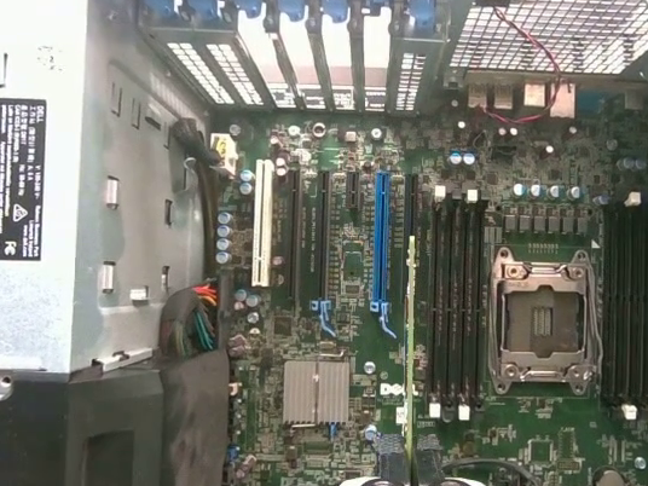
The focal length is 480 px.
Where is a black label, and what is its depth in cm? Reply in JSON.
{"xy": [21, 177], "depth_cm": 18.7}
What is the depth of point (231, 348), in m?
0.323
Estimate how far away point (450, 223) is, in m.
0.336
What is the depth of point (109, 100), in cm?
21.0
